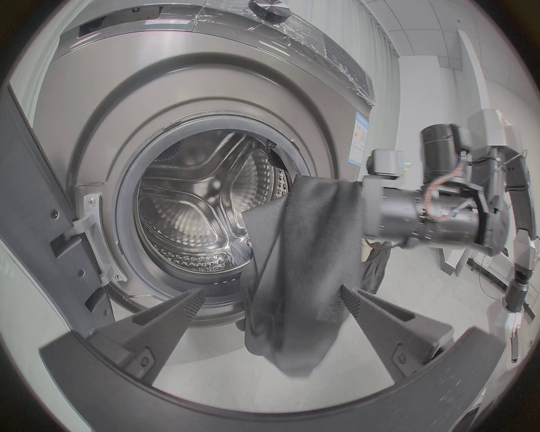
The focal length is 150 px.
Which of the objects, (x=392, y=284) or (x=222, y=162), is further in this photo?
(x=392, y=284)

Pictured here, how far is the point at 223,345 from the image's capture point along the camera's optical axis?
0.317 metres

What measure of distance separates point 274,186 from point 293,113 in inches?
14.76

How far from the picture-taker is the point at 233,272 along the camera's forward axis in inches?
12.95

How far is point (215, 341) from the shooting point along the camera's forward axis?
0.291m

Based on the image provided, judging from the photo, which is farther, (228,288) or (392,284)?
(392,284)

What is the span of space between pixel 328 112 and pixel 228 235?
1.641 feet

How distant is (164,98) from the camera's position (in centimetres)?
10.8

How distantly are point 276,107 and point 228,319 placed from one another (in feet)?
1.346

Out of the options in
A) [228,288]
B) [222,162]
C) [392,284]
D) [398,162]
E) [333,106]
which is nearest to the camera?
[398,162]

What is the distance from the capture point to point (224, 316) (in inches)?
10.62

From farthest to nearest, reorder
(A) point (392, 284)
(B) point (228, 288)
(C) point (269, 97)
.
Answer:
(A) point (392, 284) > (B) point (228, 288) > (C) point (269, 97)

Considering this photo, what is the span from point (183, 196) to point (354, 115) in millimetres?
504

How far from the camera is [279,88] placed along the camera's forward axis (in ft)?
0.523

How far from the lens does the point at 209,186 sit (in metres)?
0.443

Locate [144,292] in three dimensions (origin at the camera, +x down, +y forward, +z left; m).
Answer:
(0.122, 0.169, 0.199)

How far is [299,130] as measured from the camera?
0.205 metres

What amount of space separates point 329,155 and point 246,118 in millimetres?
168

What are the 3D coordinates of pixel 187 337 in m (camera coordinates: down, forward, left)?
(0.277, 0.239, 0.186)

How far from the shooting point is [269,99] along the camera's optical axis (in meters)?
0.163

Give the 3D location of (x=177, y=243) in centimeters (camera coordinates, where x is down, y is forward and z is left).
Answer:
(9.9, 44.4, 31.5)

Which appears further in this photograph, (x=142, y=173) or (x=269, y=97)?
(x=269, y=97)

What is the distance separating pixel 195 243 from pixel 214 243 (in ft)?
0.242
